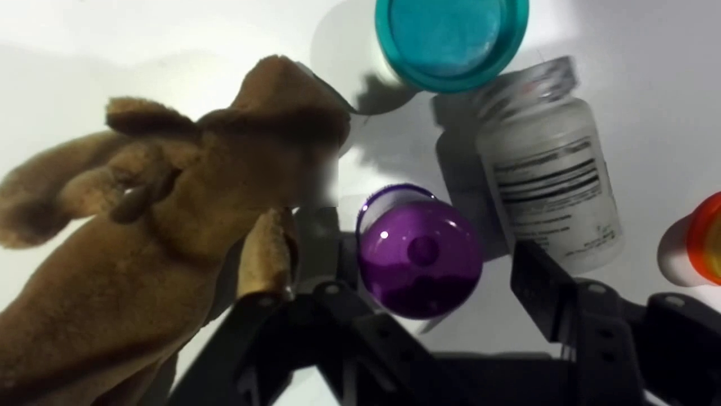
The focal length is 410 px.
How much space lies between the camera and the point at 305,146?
0.521 feet

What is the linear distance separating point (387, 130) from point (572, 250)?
94 mm

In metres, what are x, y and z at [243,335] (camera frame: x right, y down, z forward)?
(-0.029, 0.031, 0.100)

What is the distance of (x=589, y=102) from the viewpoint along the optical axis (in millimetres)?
196

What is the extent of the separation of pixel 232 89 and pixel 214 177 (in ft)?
0.22

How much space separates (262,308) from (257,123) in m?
0.07

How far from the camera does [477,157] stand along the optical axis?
0.653 ft

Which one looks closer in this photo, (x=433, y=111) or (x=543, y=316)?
(x=543, y=316)

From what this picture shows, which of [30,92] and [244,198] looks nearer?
[244,198]

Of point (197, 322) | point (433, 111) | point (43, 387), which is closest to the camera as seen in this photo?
point (43, 387)

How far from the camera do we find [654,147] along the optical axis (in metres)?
0.20

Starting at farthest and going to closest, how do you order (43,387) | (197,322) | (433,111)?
1. (433,111)
2. (197,322)
3. (43,387)

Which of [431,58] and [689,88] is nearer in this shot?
[431,58]

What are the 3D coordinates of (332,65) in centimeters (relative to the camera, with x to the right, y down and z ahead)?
(-1.4, -6.4, 18.9)

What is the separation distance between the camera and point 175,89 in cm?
18.9

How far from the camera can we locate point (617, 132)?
0.651 ft

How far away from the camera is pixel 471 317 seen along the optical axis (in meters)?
0.21

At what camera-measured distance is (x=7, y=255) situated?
200 millimetres

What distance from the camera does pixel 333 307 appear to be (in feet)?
0.37

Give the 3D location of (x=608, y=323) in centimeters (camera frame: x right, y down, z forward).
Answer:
(5.8, 2.8, 9.8)

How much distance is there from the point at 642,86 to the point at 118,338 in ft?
0.81

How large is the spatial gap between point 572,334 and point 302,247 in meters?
0.13

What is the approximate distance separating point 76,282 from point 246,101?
0.285 ft
